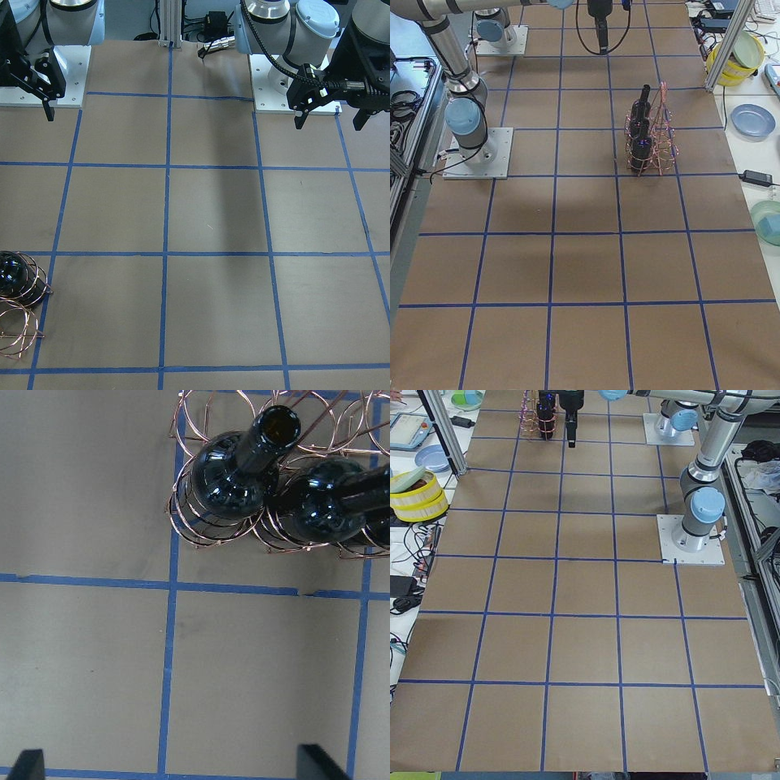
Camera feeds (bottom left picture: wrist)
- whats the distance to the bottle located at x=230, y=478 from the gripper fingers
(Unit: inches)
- 9.0in
